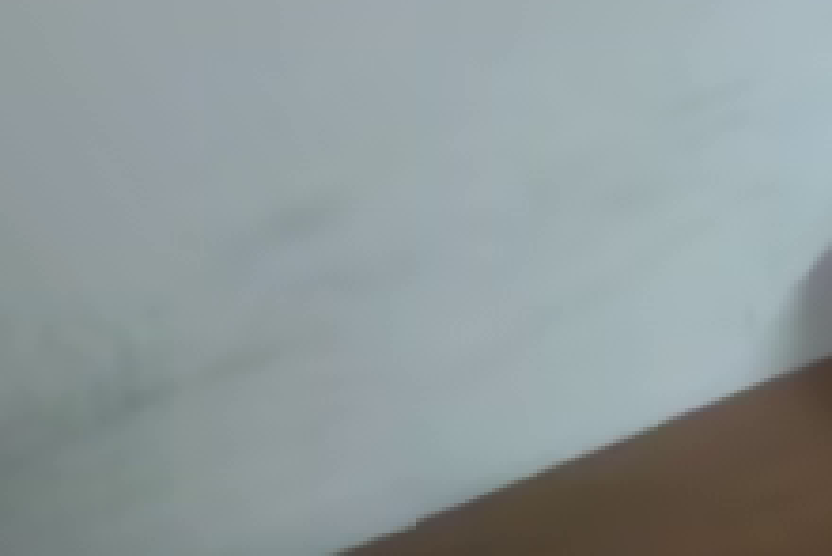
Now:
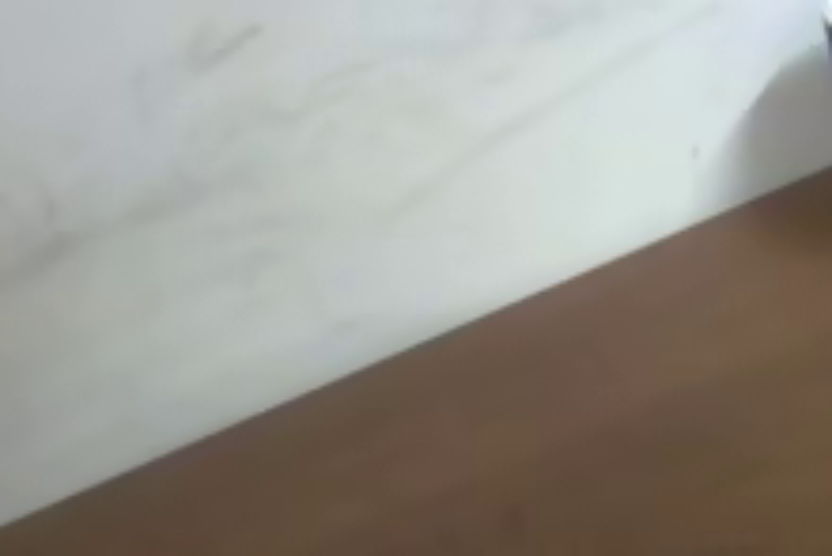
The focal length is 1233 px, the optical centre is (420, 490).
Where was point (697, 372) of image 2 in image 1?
[755, 543]
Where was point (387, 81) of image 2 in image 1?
[455, 250]
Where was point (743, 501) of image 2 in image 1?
out of view
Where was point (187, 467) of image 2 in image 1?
out of view
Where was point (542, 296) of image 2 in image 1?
[600, 455]
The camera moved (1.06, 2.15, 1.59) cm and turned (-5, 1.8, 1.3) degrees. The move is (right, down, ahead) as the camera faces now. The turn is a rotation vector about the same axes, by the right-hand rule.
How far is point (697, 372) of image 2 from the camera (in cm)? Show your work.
In image 1: (755, 543)
Lens distortion: small
Corrected for the turn = (755, 543) rotated by (5, -1.8, -1.3) degrees = (714, 428)
Shift in y = 428 - 372 = 56 px
Pixels from centre = 428 - 490 = -62 px
Depth = (focal length * move down - pixels from centre * move ahead) / shift = (1233 * 2.15 - (-62) * 1.59) / 56 = (2650.95 - (-98.58)) / 56 = 2749.53 / 56 = 49.1 cm
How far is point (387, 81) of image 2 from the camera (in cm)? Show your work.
In image 1: (455, 250)
Lens distortion: small
Corrected for the turn = (455, 250) rotated by (5, -1.8, -1.3) degrees = (410, 136)
Shift in y = 136 - 81 = 55 px
Pixels from centre = 136 - 490 = -354 px
Depth = (focal length * move down - pixels from centre * move ahead) / shift = (1233 * 2.15 - (-354) * 1.59) / 55 = (2650.95 - (-562.86)) / 55 = 3213.81 / 55 = 58.4 cm
